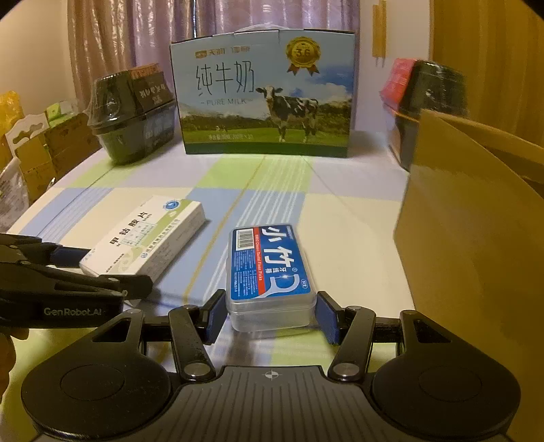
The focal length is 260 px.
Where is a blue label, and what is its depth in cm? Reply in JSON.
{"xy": [267, 266], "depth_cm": 14.4}
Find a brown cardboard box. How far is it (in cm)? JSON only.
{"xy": [469, 232], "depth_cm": 10.1}
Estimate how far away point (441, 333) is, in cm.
6.6
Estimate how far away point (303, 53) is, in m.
0.275
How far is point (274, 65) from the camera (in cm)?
29.2
